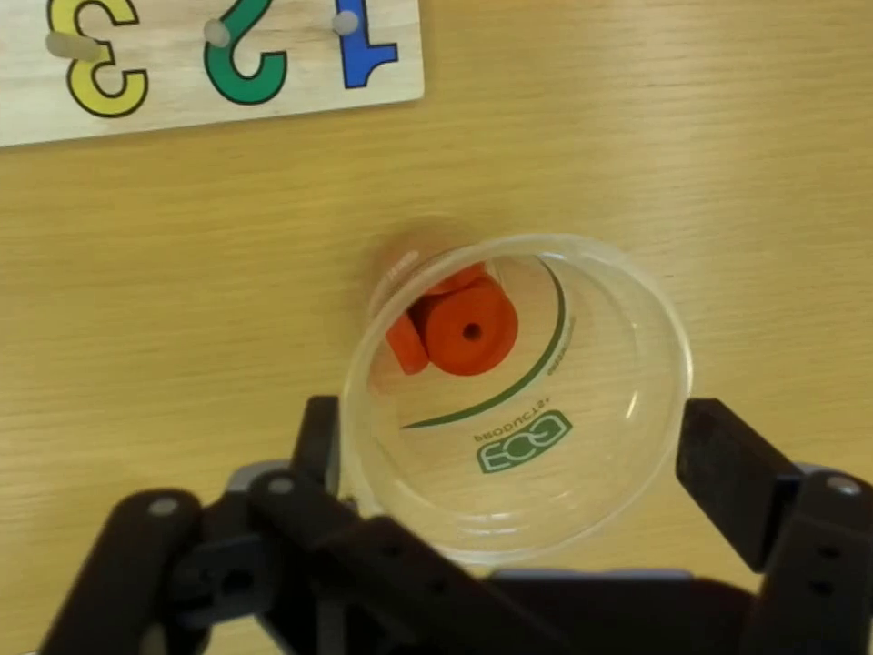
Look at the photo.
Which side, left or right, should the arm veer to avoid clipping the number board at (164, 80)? right
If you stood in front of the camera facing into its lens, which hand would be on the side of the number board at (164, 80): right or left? right
